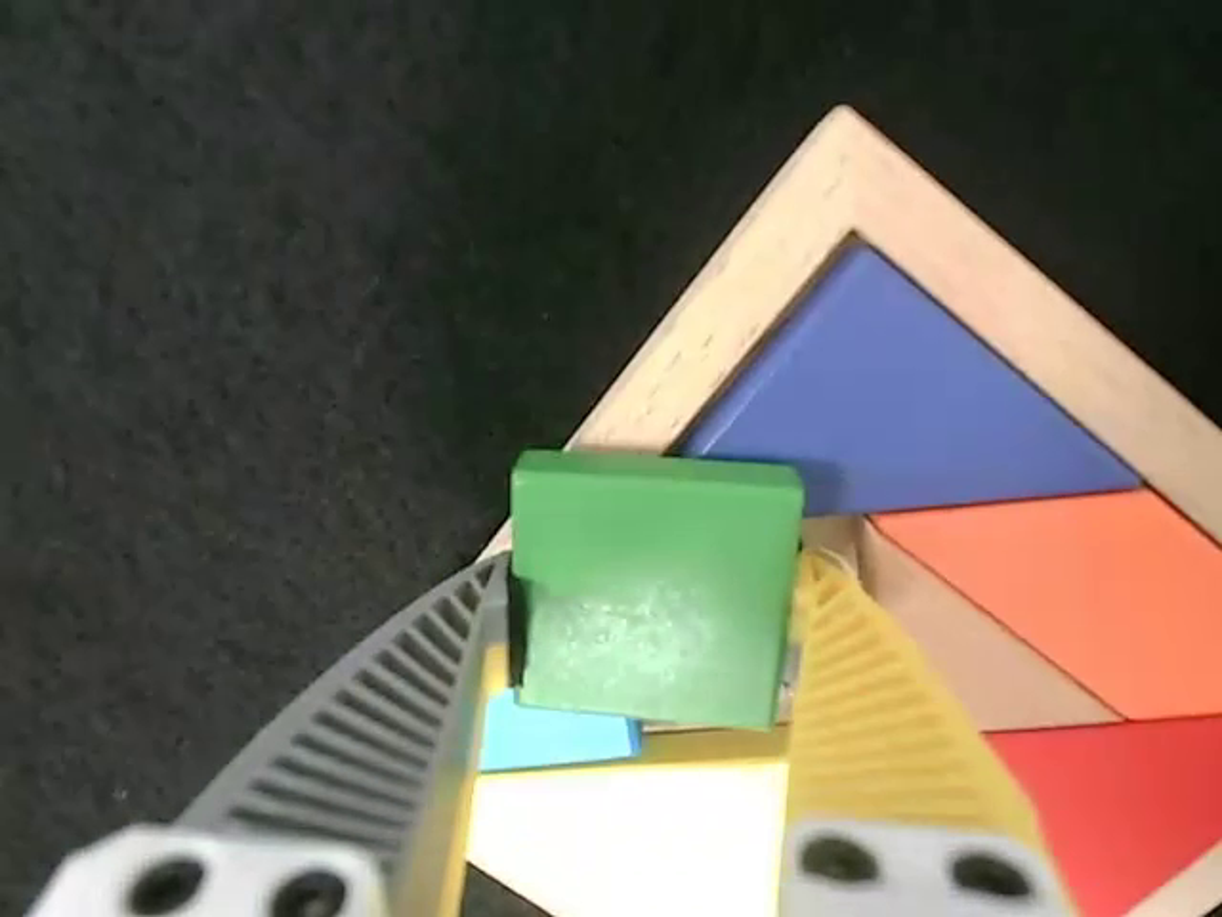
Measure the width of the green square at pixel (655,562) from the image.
Around 0.036 metres, I'd say.

